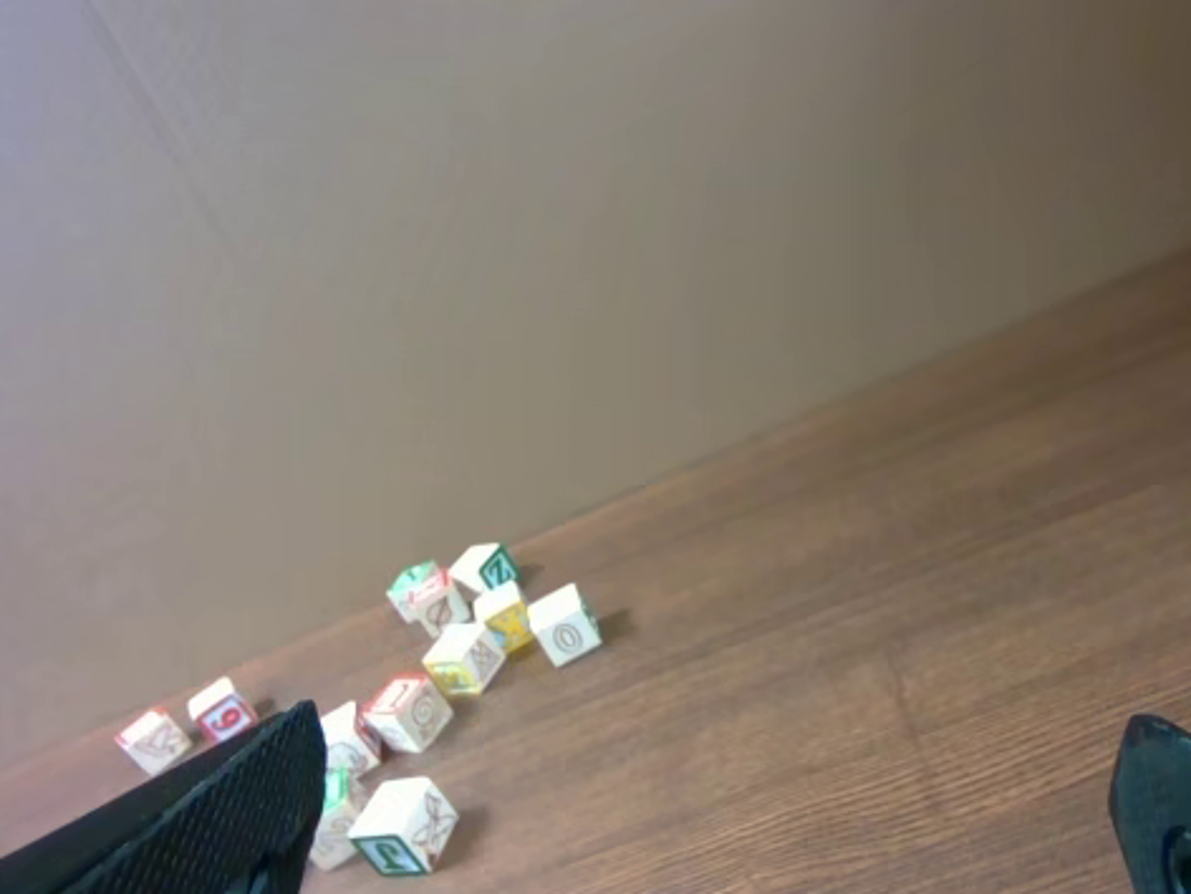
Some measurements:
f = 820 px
### Of the two upright gridlines in a rule-of-thirds overlay, which one, right or left, is closer to the white cube at (404, 824)?
1: left
2: right
1

### If pixel rows were numbered from the bottom of the photo upward, which of the white cube at (404, 824) or the yellow-faced cube at (500, 607) would sit on a higher-numbered row?
1: the white cube
2: the yellow-faced cube
2

